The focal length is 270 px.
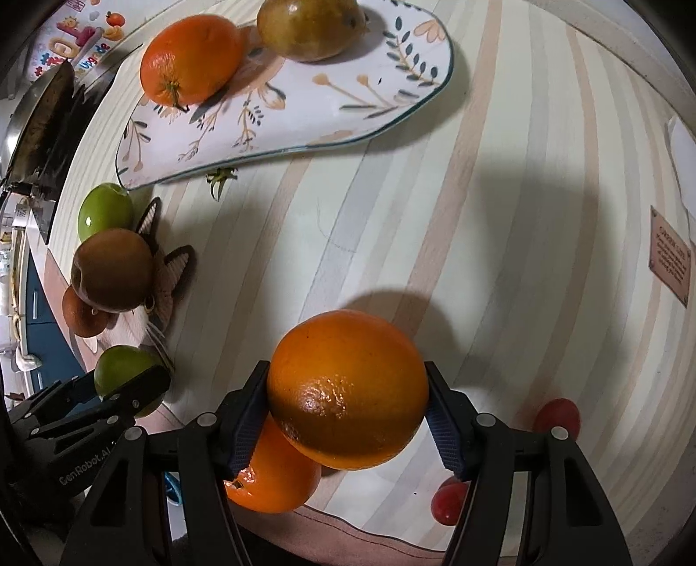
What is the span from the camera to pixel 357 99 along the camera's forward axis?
0.128m

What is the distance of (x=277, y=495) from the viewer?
0.291 feet

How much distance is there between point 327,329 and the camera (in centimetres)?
9.2

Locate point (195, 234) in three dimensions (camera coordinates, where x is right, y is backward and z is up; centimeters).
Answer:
(-10.0, -15.7, 3.3)

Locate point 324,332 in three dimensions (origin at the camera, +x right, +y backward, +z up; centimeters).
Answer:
(-0.8, -9.1, -1.7)

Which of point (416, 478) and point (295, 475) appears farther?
point (416, 478)

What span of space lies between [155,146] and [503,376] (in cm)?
29.7

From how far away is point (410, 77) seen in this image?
117mm

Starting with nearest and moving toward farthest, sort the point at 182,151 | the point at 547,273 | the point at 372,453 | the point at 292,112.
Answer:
1. the point at 372,453
2. the point at 547,273
3. the point at 292,112
4. the point at 182,151

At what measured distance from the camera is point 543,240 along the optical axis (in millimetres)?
110

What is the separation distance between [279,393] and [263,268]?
76mm

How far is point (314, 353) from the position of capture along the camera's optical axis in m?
0.087

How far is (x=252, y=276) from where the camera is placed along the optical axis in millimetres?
144

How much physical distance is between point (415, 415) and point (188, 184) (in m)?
0.197

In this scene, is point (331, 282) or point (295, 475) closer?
point (295, 475)

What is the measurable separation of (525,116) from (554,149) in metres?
0.026

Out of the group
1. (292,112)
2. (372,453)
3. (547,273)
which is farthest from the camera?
(292,112)

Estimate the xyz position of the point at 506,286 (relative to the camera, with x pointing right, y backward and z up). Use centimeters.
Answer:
(7.6, -11.4, -0.1)

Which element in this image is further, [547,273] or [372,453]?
[547,273]

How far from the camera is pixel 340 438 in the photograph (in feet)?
0.254

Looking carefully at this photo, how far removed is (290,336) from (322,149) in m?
0.103

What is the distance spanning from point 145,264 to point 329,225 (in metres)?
0.132

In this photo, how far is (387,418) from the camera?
79 millimetres
